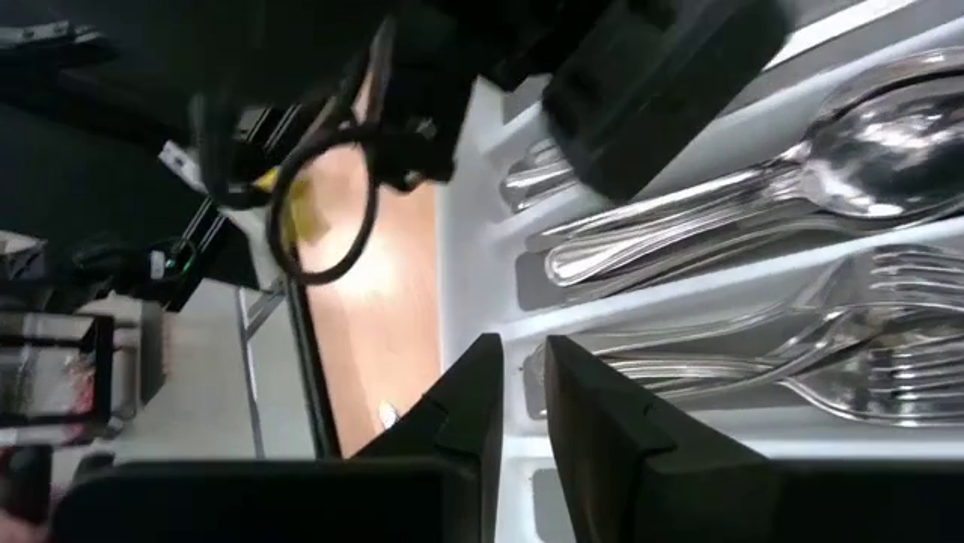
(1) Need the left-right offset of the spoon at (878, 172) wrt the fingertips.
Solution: 11.4 centimetres right
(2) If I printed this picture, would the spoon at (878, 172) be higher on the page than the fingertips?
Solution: yes
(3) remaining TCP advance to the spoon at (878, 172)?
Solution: 5.8 centimetres
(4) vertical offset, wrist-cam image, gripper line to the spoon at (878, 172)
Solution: 3.2 centimetres up
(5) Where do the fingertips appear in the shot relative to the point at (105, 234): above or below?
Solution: below
